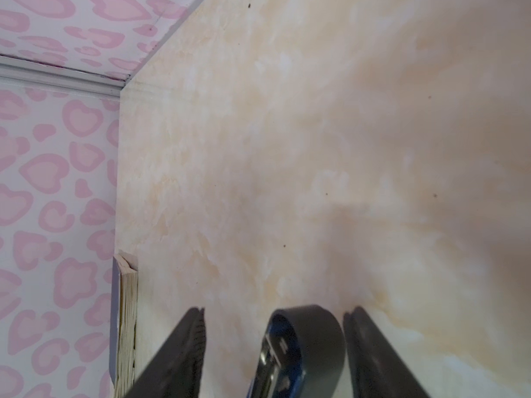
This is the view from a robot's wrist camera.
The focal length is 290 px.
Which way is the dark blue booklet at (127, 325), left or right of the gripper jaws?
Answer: Left, that's it.
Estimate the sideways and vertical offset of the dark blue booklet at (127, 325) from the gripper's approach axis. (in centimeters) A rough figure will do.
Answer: Shift 21 cm to the left and 30 cm down.
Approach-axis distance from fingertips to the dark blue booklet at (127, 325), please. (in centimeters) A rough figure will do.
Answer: Estimated 21 cm.
